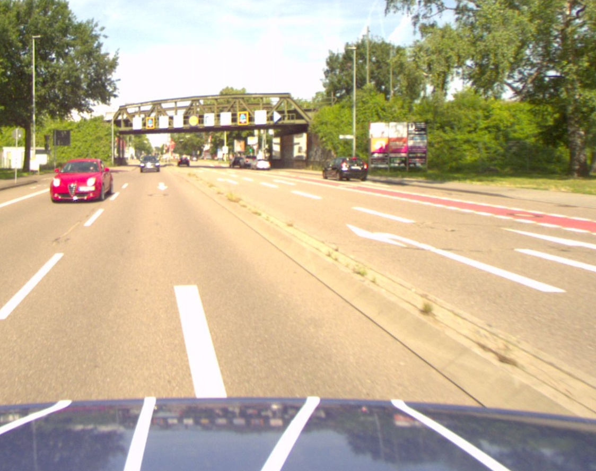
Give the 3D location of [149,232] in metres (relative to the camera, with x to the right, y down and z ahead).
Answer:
(-3.12, -0.01, 9.84)

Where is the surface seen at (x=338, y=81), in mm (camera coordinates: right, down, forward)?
(4907, -20554, 66835)

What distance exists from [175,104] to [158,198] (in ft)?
148

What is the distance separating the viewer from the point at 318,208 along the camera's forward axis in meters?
15.2

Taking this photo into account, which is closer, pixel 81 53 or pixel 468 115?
pixel 81 53

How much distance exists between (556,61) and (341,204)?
57.1 ft

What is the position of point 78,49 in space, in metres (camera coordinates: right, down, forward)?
(-17.49, -14.79, 34.46)

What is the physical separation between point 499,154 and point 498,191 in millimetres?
19167

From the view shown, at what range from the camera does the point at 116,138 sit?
59759 millimetres

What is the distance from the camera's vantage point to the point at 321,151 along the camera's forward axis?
49.5 m

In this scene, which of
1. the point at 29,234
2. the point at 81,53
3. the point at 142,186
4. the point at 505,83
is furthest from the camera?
the point at 81,53

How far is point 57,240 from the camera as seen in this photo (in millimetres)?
8700

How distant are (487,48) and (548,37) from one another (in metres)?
3.10

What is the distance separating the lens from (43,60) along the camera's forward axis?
34.9 meters

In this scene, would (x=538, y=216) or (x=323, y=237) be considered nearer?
(x=323, y=237)

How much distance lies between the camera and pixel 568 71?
2617 centimetres

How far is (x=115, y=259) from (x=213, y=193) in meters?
9.82

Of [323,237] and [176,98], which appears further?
[176,98]

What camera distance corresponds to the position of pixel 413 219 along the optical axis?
45.0 feet

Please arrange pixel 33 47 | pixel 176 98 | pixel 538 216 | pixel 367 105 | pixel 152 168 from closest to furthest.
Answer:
pixel 538 216
pixel 33 47
pixel 152 168
pixel 367 105
pixel 176 98

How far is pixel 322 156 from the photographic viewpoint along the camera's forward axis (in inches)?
1944

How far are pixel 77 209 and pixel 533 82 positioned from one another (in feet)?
76.2

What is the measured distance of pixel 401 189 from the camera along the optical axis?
25.8 meters
